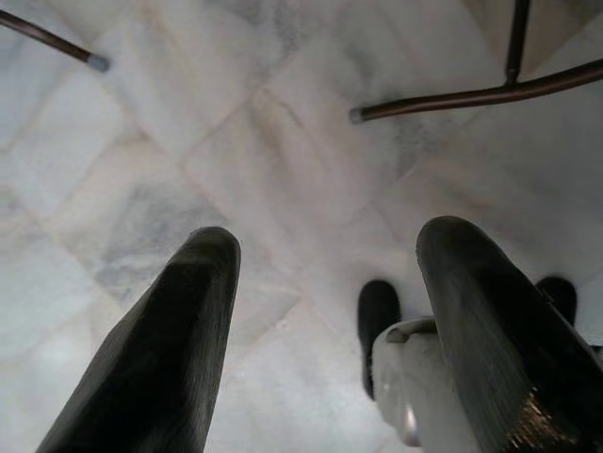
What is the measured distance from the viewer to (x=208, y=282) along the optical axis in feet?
0.232

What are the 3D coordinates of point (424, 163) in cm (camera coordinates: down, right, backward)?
(-10.4, 19.5, -62.5)

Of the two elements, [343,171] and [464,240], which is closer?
[464,240]

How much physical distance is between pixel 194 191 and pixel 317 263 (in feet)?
0.798

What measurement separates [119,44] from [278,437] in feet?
2.379

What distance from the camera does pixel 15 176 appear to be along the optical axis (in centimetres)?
67.5

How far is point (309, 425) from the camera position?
0.631m

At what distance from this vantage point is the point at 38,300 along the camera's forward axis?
26.56 inches

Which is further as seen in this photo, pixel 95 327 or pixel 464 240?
pixel 95 327

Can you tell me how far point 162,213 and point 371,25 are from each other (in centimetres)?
47.4

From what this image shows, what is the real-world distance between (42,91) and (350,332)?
68.0cm

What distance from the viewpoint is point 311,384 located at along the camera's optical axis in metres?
0.632

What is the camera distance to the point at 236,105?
0.648 meters

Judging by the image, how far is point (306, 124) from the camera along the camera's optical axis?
640 millimetres

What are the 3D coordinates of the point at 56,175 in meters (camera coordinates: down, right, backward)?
(-0.093, -0.440, -0.670)

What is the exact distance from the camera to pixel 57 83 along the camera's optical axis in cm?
66.8

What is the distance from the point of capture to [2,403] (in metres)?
0.680

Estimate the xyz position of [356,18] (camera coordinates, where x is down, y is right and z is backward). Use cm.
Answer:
(-34.9, 8.6, -63.5)

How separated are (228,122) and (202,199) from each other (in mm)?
139

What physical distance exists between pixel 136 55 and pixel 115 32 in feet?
0.184
